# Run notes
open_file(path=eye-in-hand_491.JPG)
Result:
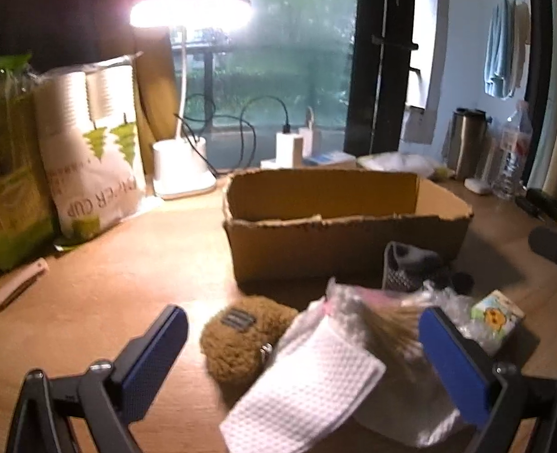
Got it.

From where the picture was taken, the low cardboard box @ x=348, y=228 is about 8.8 inches away.
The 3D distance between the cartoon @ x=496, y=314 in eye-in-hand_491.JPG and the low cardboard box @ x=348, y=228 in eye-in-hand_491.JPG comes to 6.1 inches.
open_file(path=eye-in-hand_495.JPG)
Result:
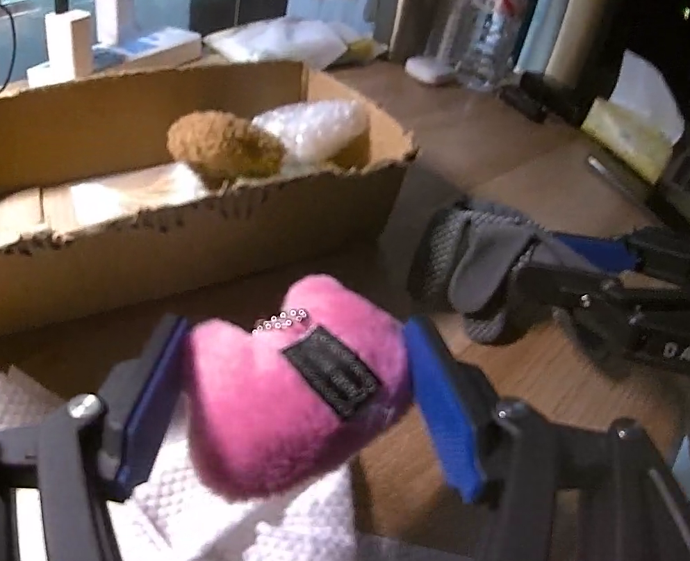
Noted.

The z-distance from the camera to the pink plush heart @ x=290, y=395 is 3.9 inches.
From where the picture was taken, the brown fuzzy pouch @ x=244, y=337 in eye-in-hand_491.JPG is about 6.7 inches away.
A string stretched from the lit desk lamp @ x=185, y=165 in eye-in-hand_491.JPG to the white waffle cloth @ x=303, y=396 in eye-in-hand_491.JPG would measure 15.3 inches.
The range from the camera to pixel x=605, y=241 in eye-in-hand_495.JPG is 8.1 inches.
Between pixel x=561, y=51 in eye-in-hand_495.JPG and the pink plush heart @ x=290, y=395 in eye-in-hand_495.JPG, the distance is 36.4 inches.
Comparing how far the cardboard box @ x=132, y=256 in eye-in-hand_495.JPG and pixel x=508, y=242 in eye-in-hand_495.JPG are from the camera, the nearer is the cardboard box @ x=132, y=256 in eye-in-hand_495.JPG.
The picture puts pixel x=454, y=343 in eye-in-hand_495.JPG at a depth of 8.8 inches.
